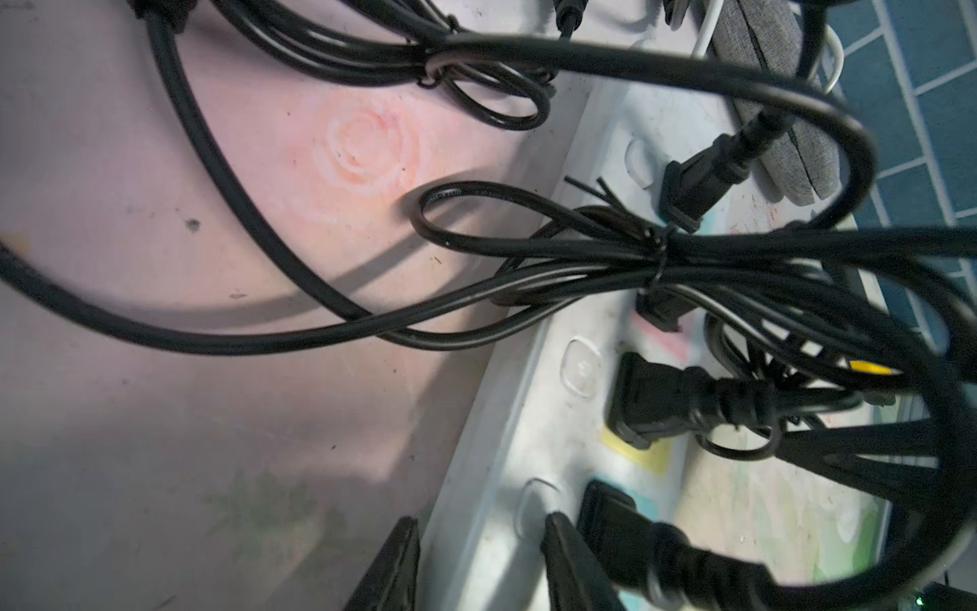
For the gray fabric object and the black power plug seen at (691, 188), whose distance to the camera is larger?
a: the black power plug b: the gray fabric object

b

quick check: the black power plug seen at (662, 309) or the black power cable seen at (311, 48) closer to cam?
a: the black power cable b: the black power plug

a

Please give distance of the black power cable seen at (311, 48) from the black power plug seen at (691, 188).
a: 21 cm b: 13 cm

b

